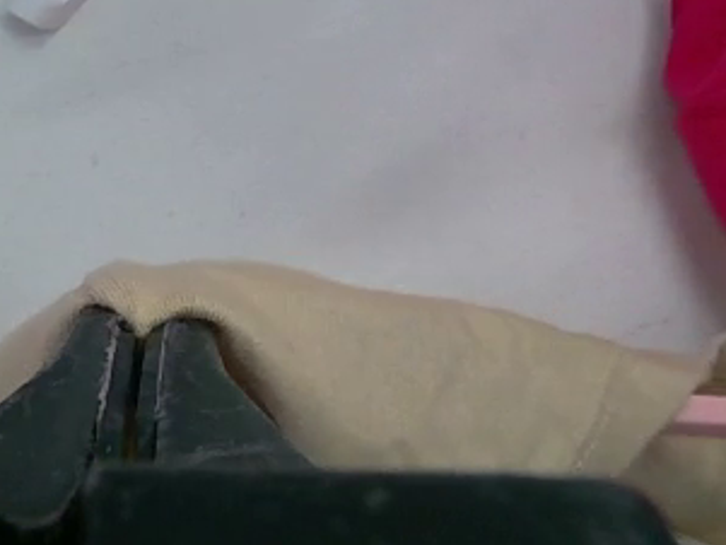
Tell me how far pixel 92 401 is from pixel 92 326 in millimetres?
29

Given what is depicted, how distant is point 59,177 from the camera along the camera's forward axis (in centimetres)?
51.0

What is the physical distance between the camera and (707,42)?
0.593 m

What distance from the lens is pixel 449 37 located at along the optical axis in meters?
0.606

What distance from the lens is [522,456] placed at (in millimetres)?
212

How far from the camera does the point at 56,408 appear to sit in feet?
0.305

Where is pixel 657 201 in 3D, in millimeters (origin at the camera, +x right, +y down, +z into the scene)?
(172, -44, 602)

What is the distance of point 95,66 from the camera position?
0.538 meters

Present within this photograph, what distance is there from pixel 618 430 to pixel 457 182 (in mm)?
358

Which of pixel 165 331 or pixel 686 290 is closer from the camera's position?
pixel 165 331

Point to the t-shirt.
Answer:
[399, 367]

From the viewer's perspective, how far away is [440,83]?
0.593 metres

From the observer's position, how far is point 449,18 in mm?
611

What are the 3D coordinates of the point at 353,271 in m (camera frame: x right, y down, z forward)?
(-0.007, -0.001, 0.538)

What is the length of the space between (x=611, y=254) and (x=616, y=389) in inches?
14.37

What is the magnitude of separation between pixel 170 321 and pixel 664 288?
498mm

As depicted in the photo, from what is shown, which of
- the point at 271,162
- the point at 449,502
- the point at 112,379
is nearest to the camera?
the point at 449,502

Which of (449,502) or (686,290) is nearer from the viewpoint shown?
(449,502)
